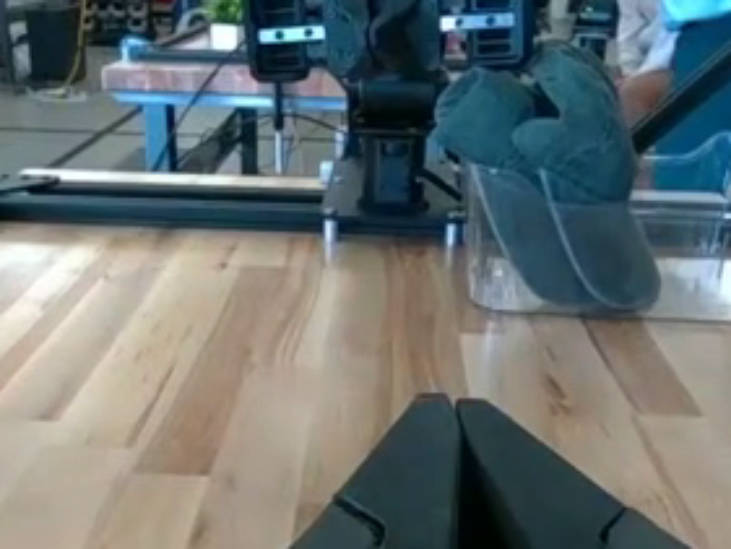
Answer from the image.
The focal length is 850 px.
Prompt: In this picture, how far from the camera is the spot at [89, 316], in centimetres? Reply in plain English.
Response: In this image, the depth of the spot at [89, 316] is roughly 54.4 cm.

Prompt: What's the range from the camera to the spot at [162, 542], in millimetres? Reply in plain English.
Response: The spot at [162, 542] lies at roughly 346 mm from the camera.

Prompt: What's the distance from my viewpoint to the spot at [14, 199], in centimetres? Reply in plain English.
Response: Seen from the camera, the spot at [14, 199] lies at a depth of 76.7 cm.

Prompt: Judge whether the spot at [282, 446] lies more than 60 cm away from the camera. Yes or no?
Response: no

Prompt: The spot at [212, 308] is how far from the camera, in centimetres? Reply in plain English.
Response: The camera sees the spot at [212, 308] at a depth of 56.2 cm.

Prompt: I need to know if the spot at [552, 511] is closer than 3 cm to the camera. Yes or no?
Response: no

